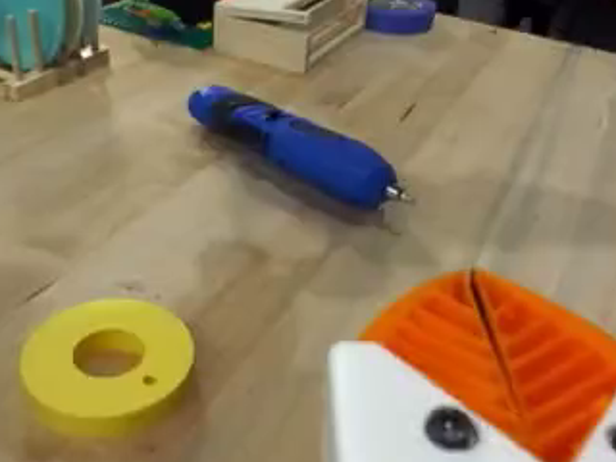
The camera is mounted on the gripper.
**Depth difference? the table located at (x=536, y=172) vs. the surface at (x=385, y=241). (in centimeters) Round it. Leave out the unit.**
10

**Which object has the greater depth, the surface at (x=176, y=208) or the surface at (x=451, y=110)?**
surface at (x=451, y=110)

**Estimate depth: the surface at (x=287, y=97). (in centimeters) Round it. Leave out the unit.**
70

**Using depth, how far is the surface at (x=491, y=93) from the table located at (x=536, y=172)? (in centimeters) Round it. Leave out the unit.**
17

